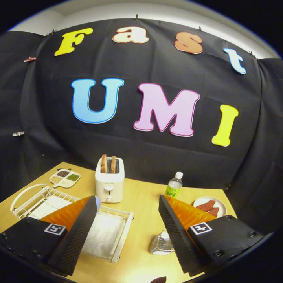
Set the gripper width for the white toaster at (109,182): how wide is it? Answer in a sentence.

Width-wise, the white toaster at (109,182) comes in at 11.2cm.

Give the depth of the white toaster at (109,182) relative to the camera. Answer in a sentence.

The range from the camera to the white toaster at (109,182) is 46.3cm.

